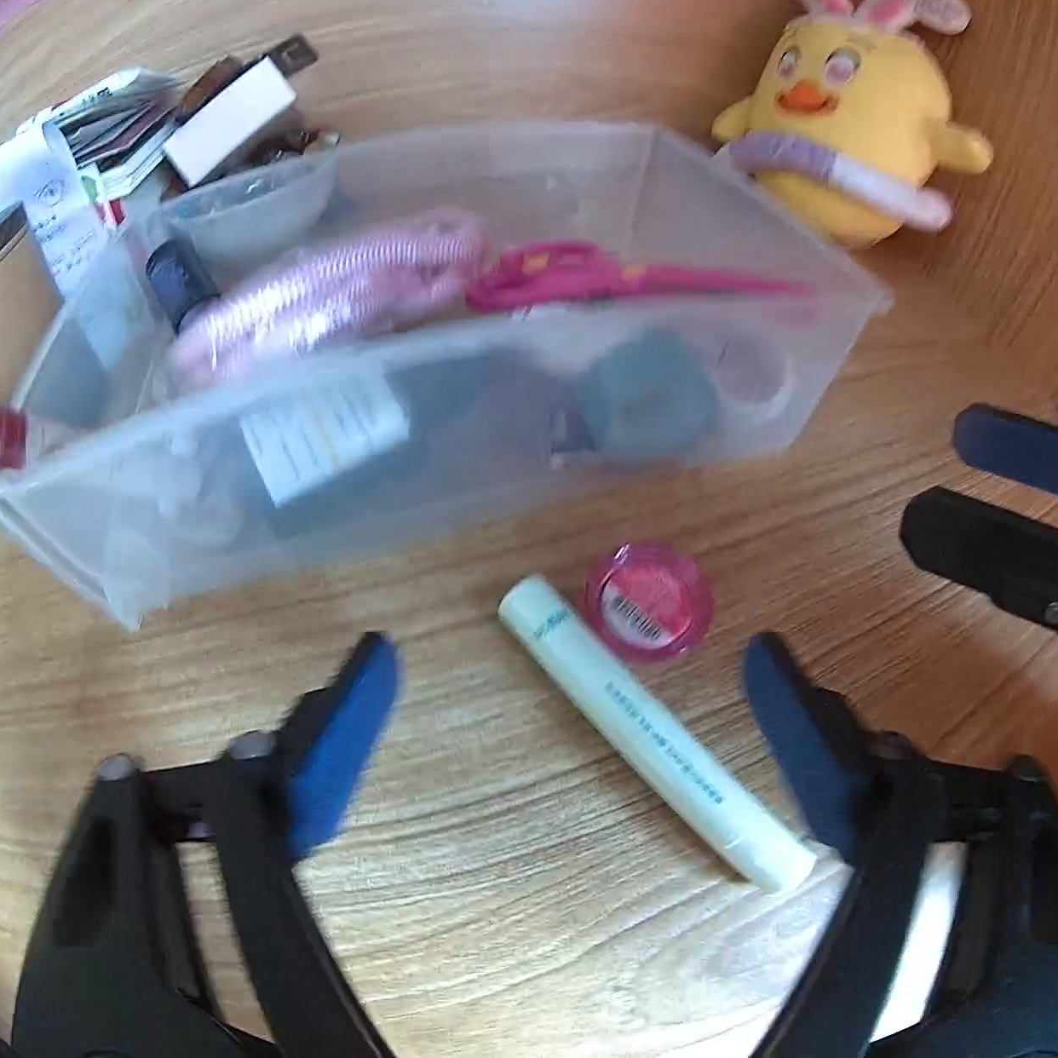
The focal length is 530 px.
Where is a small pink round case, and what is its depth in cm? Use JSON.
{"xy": [648, 599], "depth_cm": 13.9}
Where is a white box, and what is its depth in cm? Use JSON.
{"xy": [231, 122], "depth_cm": 16.9}
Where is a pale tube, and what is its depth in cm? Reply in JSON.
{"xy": [657, 735], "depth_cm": 11.3}
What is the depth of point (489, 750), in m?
0.122
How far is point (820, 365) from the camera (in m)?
0.150
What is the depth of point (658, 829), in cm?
11.3
